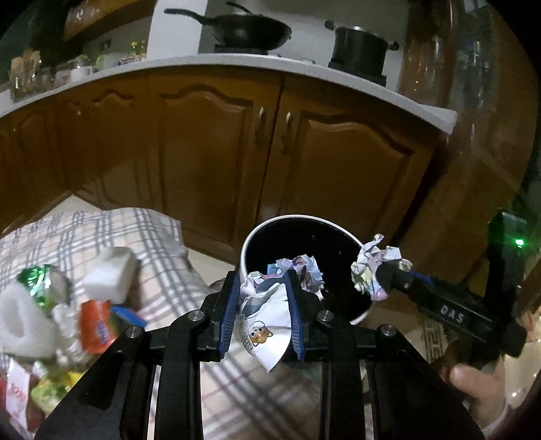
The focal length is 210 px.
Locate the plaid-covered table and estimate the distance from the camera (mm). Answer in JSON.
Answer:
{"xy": [99, 231], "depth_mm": 263}

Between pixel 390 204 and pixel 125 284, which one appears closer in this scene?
pixel 125 284

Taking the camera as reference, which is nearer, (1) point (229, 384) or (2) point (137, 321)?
(1) point (229, 384)

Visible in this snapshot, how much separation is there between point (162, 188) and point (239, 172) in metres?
0.34

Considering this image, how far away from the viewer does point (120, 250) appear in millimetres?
216

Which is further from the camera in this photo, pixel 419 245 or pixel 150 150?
pixel 150 150

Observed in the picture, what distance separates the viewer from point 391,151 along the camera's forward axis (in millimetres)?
483

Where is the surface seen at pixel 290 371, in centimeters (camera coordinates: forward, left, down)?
(18.6, -2.4, 16.3)

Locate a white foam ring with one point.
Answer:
(22, 323)

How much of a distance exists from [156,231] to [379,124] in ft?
1.82

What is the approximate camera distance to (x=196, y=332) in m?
0.07

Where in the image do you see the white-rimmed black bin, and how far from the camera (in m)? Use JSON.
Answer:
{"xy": [249, 244], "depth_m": 0.293}

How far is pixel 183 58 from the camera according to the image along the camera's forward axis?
43.3cm

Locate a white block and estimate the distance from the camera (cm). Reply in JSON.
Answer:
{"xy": [111, 272], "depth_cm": 17.6}

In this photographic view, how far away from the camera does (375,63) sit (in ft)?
1.72

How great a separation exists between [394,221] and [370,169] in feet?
0.64

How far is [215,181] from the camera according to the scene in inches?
26.43

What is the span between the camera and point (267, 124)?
0.53 m

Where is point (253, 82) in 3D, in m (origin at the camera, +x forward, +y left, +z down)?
(0.468, 0.039, -0.360)

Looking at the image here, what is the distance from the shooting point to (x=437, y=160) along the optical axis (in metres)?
0.50

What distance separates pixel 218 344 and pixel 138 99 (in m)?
0.81

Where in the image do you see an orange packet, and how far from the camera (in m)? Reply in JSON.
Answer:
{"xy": [97, 325], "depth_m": 0.138}
